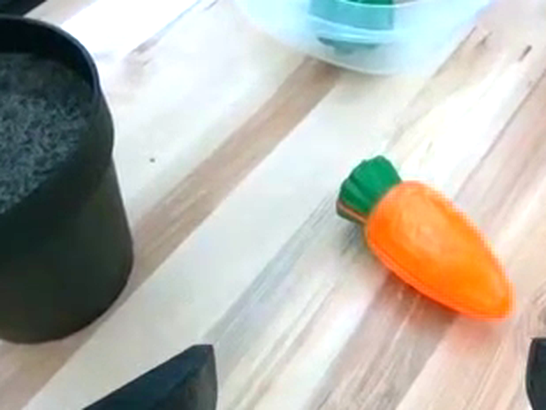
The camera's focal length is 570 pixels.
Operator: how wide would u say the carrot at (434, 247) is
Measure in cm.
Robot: 3.8
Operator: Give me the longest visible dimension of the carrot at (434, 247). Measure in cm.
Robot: 9.2
